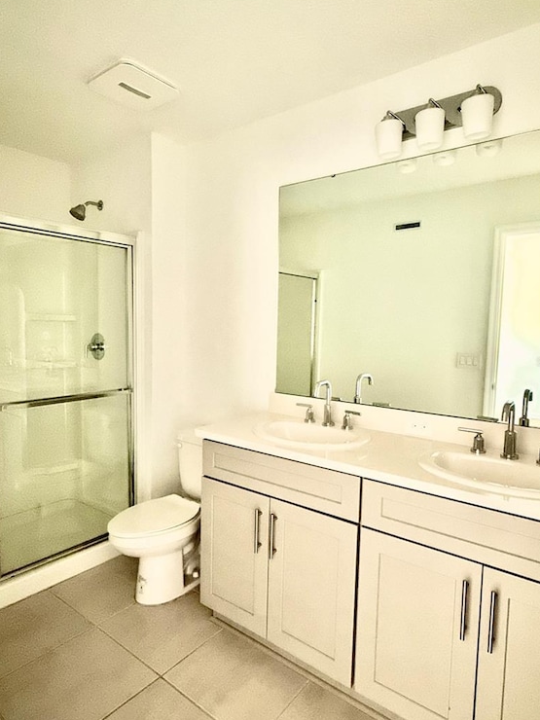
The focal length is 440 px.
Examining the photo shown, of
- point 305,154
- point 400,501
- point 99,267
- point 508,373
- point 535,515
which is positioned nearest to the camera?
point 535,515

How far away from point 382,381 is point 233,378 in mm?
866

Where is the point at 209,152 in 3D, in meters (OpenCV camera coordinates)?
(-0.34, -1.17, 2.50)

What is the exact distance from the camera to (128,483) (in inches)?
106

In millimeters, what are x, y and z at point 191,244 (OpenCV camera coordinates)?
(-466, -681, 2619)

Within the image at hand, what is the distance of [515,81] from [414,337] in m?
0.98

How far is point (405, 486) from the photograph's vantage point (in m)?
1.34

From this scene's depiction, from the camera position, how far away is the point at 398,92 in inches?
72.2

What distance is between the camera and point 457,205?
5.70ft

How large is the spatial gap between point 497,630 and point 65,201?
322 cm

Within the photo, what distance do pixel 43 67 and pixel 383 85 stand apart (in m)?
1.42

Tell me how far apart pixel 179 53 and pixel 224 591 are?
2.17 m

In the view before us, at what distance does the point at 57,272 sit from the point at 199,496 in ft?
4.76

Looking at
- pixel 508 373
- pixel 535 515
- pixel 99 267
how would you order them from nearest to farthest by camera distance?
pixel 535 515
pixel 508 373
pixel 99 267

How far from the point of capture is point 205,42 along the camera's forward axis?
165 cm

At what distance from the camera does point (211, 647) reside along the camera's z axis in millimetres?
1822

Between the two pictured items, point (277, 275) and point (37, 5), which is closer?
point (37, 5)

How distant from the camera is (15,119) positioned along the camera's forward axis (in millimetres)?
2313

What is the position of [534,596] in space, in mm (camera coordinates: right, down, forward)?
(691, 619, 1143)

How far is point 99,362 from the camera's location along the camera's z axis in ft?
8.61

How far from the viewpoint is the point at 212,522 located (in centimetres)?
190

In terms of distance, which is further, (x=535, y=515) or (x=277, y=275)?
(x=277, y=275)
